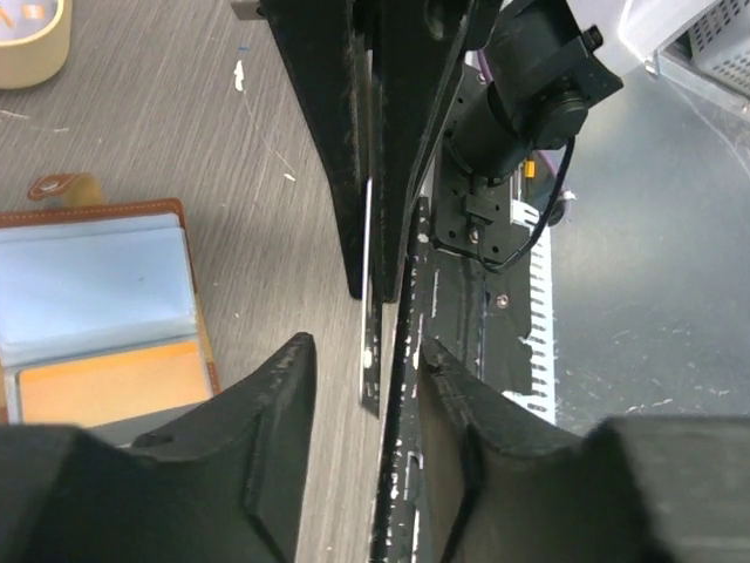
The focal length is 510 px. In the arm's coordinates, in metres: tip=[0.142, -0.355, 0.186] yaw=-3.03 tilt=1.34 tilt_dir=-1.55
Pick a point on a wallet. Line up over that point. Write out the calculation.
Wallet: pixel (101, 351)
Spot straight below the gripper: (259, 433)
Gap right in the picture ≈ -0.089 m
Gap up in the picture ≈ 0.035 m
Picture right, in the arm's axes = (cos(yaw), sin(yaw)) = (cos(-3.03), sin(-3.03)) = (-0.994, -0.111)
Picture up, in the arm's axes = (-sin(yaw), cos(yaw)) = (0.111, -0.994)
Move = gap right * picture right + gap up * picture up = -0.089 * (-0.994, -0.111) + 0.035 * (0.111, -0.994) = (0.092, -0.025) m
Goal = tip + move = (0.142, -0.355) + (0.092, -0.025) = (0.234, -0.380) m
Length of the move = sqrt(0.092^2 + (-0.025)^2) = 0.095 m
Lined up before the move (within 0.02 m)? 0.095 >= 0.02, so no
